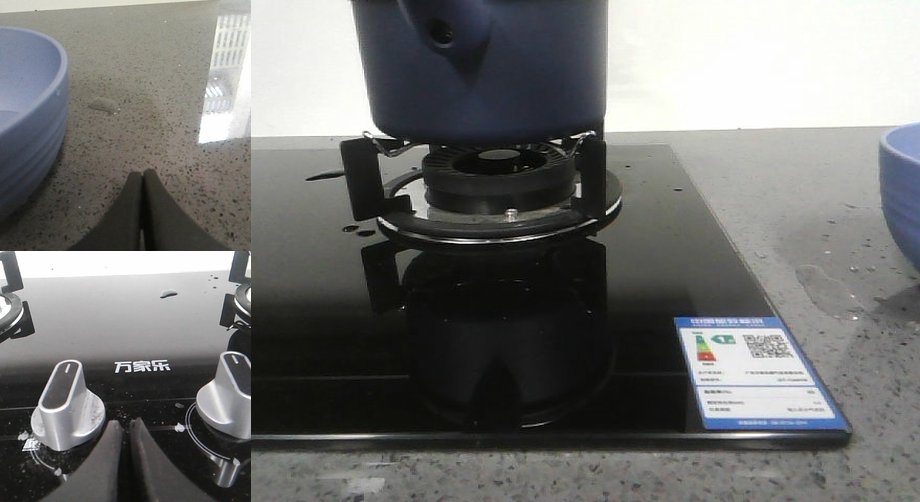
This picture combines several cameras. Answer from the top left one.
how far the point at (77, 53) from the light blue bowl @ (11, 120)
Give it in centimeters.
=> Roughly 23.9 cm in a straight line.
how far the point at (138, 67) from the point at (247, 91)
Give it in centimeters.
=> Roughly 11.8 cm in a straight line.
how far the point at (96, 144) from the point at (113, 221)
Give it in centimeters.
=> Roughly 11.5 cm in a straight line.
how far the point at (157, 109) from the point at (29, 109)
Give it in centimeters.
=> Roughly 12.9 cm in a straight line.
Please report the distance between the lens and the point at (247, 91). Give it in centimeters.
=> It's about 23.6 cm away.
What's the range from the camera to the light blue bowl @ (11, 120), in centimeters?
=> The camera is 10.7 cm from the light blue bowl @ (11, 120).
